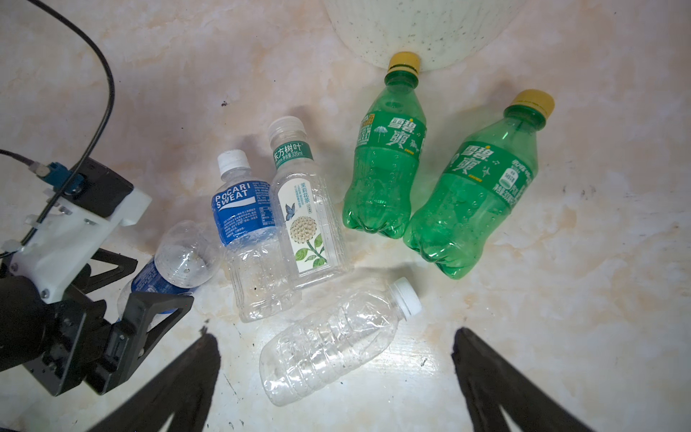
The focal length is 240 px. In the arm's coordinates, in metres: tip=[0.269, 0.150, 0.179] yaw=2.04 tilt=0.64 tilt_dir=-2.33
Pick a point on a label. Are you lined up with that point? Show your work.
Label: pixel (241, 206)
Going straight down, the gripper lands at: (371, 276)
Offset right in the image ≈ -0.114 m
Offset up in the image ≈ 0.068 m
Image right, in the arm's axes = (cos(yaw), sin(yaw)) = (cos(2.04), sin(2.04)) = (-0.452, 0.892)
Image up, in the arm's axes = (-sin(yaw), cos(yaw)) = (-0.892, -0.452)
Move = offset right * image right + offset up * image up = -0.114 * (-0.452, 0.892) + 0.068 * (-0.892, -0.452) = (-0.009, -0.132) m
Target = tip + move = (0.269, 0.150) + (-0.009, -0.132) = (0.260, 0.018) m
Distance to move = sqrt((-0.009)^2 + (-0.132)^2) = 0.132 m
Lined up (within 0.02 m)? 0.132 >= 0.02, so no
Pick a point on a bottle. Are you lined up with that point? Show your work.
Bottle: pixel (490, 171)
Going straight down, the gripper lands at: (371, 276)
Offset right in the image ≈ 0.099 m
Offset up in the image ≈ 0.084 m
Image right, in the arm's axes = (cos(yaw), sin(yaw)) = (cos(2.04), sin(2.04)) = (-0.452, 0.892)
Image up, in the arm's axes = (-sin(yaw), cos(yaw)) = (-0.892, -0.452)
Move = offset right * image right + offset up * image up = 0.099 * (-0.452, 0.892) + 0.084 * (-0.892, -0.452) = (-0.120, 0.050) m
Target = tip + move = (0.269, 0.150) + (-0.120, 0.050) = (0.149, 0.200) m
Distance to move = sqrt((-0.120)^2 + 0.050^2) = 0.130 m
Lined up (within 0.02 m)? 0.130 >= 0.02, so no
